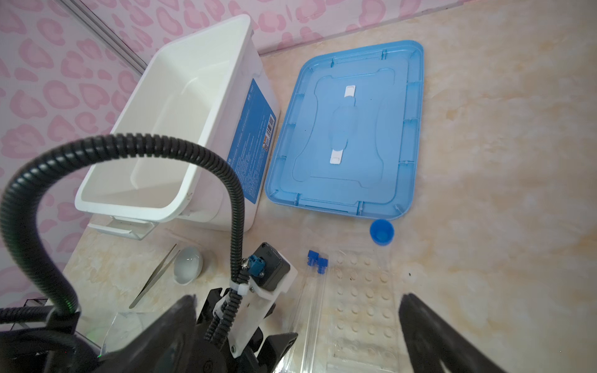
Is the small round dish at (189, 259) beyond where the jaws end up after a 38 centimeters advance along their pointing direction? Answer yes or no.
no
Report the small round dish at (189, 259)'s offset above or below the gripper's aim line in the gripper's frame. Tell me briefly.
It's 20.3 centimeters down.
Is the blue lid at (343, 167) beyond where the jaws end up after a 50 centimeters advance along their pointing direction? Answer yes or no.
no
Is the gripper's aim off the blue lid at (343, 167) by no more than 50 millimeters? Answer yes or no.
no
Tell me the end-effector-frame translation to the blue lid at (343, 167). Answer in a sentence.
The gripper should go 8.2 centimeters to the right, 4.5 centimeters down and 26.7 centimeters forward.
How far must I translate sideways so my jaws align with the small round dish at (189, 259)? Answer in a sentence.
The off-center distance of the small round dish at (189, 259) from the gripper centerline is 19.7 centimeters to the left.
